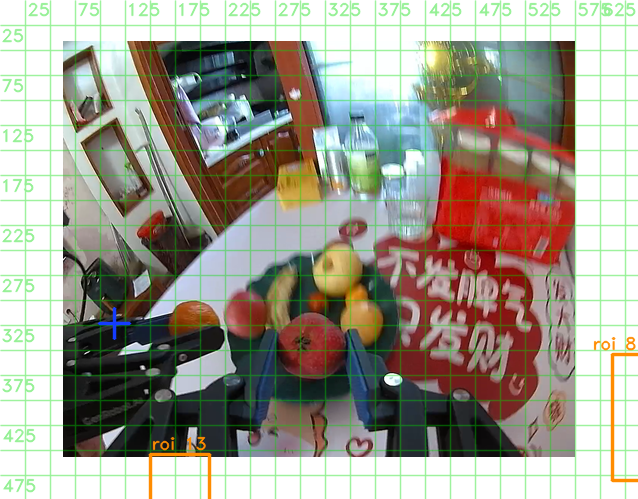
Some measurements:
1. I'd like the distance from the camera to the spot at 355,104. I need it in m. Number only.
0.503
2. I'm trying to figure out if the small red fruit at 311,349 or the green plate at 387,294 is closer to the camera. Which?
small red fruit
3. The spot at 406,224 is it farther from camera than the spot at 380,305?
yes
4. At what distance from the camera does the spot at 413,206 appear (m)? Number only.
0.382
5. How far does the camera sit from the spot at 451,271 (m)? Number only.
0.340
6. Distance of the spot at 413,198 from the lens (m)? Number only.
0.380
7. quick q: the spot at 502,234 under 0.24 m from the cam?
no
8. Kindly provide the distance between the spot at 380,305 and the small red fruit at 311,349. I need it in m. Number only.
0.224
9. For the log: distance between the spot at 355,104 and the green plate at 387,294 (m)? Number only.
0.472
